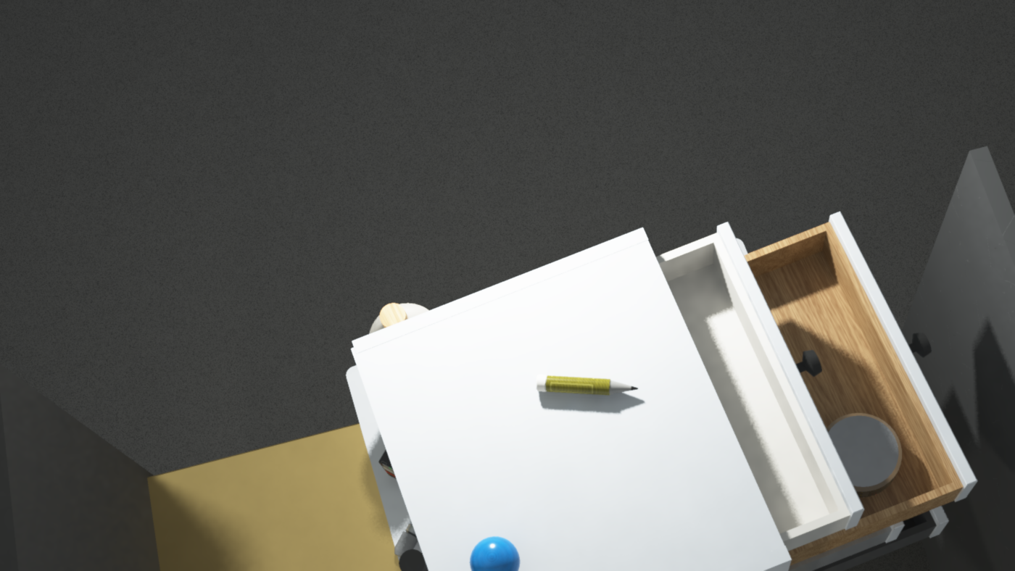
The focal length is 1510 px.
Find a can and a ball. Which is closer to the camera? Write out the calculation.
Can: pixel (866, 451), depth ≈ 158.2 cm
Ball: pixel (494, 555), depth ≈ 139.2 cm
Comparison: 139.2 < 158.2
Closer: ball
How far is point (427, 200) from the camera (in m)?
2.793
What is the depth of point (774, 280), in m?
1.699
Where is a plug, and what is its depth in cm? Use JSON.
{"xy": [406, 540], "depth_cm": 192.0}
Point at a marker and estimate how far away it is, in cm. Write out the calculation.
Location: (580, 385)
Opposite edges: (536, 382), (637, 388)
Span in the image = √((637 - 536)² + (388 - 382)²) = 101 px
Real span ≈ 9.9 cm
Depth = focal length · real span / span in the image = 1510 · 9.9 / 101 = 148.0 cm
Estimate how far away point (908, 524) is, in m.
1.767
